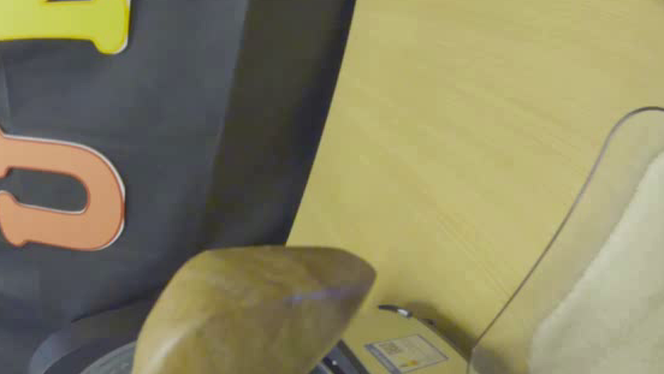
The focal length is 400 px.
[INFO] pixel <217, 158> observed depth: 67.3 cm
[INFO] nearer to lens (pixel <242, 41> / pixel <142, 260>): pixel <242, 41>
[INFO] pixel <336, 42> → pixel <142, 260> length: 63.9 cm
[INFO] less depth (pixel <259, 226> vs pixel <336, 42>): pixel <336, 42>
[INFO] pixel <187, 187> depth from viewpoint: 69.2 cm
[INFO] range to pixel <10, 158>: 53.2 cm
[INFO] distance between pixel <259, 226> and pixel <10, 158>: 52.8 cm
